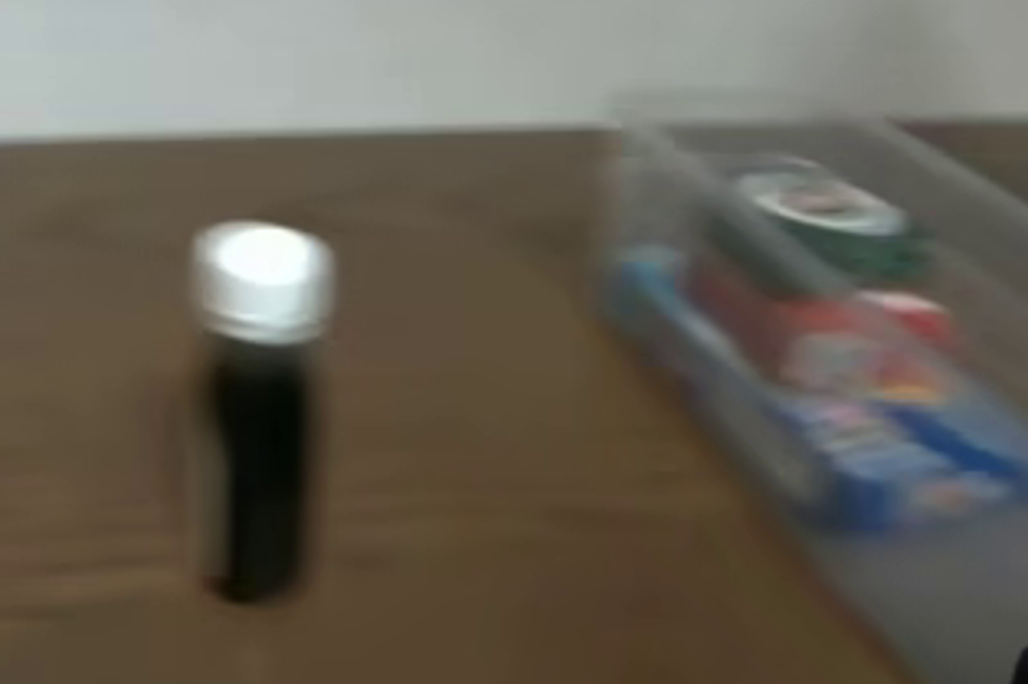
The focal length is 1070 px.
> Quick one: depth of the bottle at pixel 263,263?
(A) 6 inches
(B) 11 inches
B
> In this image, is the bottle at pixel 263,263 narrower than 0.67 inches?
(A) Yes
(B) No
B
